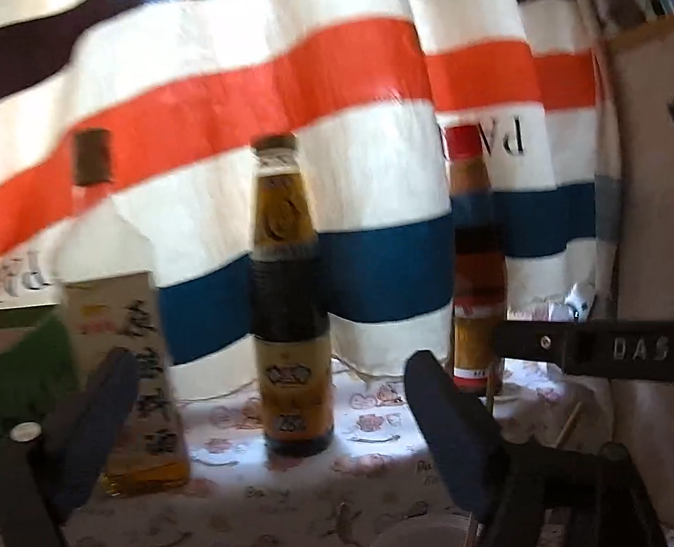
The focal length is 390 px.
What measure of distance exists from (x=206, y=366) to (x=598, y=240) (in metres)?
0.401

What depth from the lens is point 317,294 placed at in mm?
281

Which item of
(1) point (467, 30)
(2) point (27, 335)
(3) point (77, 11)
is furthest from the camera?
(1) point (467, 30)

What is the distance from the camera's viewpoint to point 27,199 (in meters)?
0.242

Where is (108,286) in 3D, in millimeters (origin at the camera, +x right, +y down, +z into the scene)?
(-134, 10, 205)

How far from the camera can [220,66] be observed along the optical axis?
0.254 metres

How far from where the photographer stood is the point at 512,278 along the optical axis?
35.4 cm

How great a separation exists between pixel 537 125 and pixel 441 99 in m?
0.097

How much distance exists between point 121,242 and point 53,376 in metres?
0.112

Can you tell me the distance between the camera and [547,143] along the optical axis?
320 millimetres

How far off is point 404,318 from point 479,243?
13.0 cm

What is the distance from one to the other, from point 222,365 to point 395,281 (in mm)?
151

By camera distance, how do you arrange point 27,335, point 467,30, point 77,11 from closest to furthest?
point 27,335
point 77,11
point 467,30

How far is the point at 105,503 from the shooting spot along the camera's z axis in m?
0.208

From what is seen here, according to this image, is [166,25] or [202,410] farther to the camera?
[202,410]

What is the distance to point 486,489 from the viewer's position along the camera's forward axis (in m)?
0.070

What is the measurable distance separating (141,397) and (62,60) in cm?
26.8

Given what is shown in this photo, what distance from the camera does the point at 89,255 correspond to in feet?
0.670

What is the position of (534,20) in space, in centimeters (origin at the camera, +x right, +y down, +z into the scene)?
(22.8, -26.0, 31.9)

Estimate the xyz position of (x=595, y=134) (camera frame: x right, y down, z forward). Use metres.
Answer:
(0.280, -0.135, 0.330)

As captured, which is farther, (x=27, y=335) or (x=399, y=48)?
(x=399, y=48)

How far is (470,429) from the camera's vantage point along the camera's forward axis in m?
0.081
